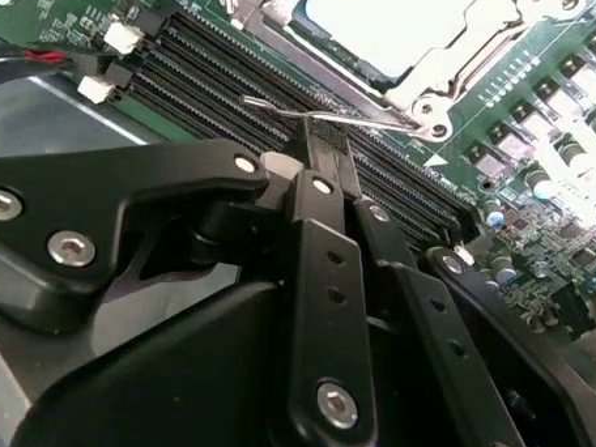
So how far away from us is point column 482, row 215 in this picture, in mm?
around 202 mm
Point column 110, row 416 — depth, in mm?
around 58 mm
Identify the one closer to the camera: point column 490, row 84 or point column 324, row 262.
point column 324, row 262
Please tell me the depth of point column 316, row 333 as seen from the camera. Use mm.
around 75 mm
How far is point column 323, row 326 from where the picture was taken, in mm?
around 77 mm
